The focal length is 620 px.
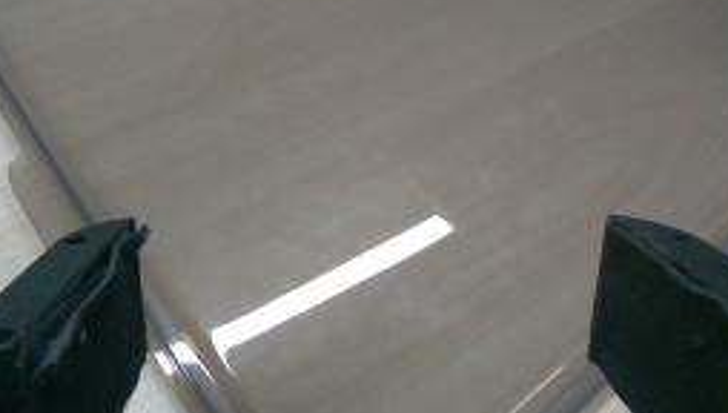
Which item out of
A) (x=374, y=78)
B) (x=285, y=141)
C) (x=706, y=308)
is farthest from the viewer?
(x=374, y=78)

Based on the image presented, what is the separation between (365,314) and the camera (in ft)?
0.553

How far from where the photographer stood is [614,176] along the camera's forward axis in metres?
0.221

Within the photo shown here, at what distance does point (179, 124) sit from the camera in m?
0.188

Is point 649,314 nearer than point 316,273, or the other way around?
point 649,314

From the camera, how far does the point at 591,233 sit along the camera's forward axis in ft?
0.669

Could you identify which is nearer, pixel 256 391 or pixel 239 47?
pixel 256 391

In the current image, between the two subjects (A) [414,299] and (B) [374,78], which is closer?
(A) [414,299]

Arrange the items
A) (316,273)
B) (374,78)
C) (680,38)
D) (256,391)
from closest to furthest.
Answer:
(256,391) < (316,273) < (374,78) < (680,38)

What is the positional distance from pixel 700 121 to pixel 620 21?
0.058 metres

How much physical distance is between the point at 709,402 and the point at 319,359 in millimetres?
100

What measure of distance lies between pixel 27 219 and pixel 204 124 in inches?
2.30

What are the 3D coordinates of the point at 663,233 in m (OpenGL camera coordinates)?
(0.041, -0.004, -0.089)

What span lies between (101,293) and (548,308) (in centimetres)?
13.8

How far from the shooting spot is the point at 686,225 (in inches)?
8.51

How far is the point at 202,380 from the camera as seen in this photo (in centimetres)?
14.8

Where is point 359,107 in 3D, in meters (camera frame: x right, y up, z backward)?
(-0.002, 0.033, -0.210)

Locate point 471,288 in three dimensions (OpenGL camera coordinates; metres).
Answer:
(0.030, -0.023, -0.181)

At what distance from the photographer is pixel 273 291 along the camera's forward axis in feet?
0.543

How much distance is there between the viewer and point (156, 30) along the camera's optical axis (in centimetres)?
20.8

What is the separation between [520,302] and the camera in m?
0.183

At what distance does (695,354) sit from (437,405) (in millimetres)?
92

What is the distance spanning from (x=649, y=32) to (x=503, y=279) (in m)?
0.157
